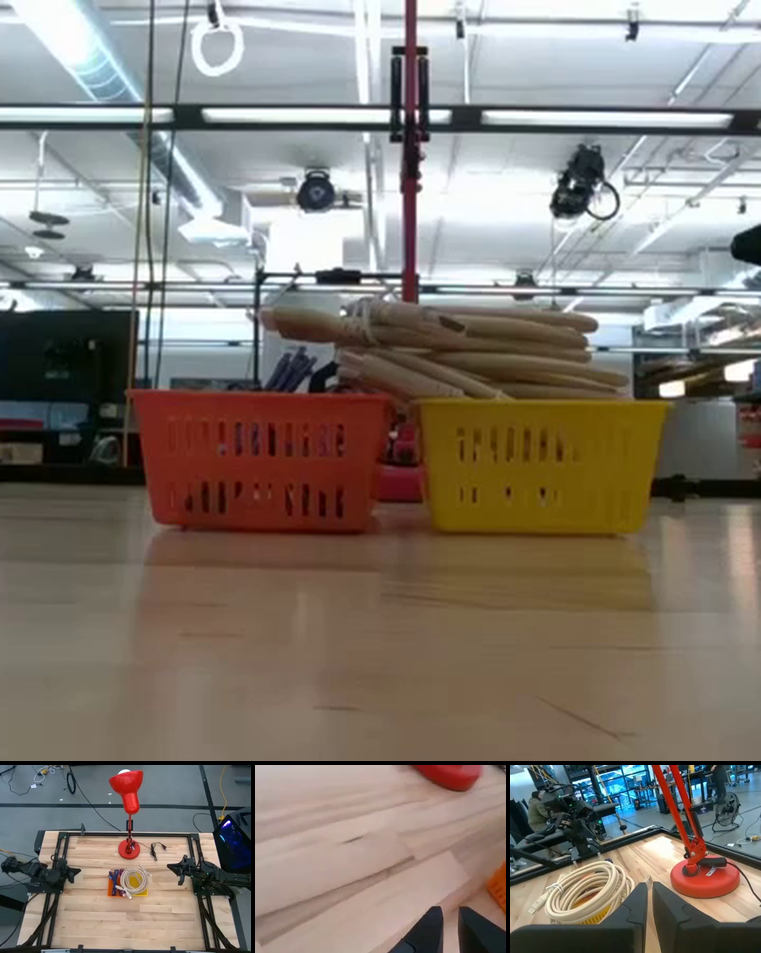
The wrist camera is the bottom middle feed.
What distance separates the point at (x=367, y=869) from the camera? Round it.

9 in

The point at (x=452, y=794) or the point at (x=351, y=793): which one is farther away from the camera?

the point at (x=452, y=794)

What distance is the point at (x=325, y=813) from the camera at? Round it.

10 in

From where the camera stands, is the point at (x=306, y=876) or the point at (x=501, y=791) closer?

the point at (x=306, y=876)

Checking: how far is the point at (x=429, y=938) from my camera right now? Round it.

3 in

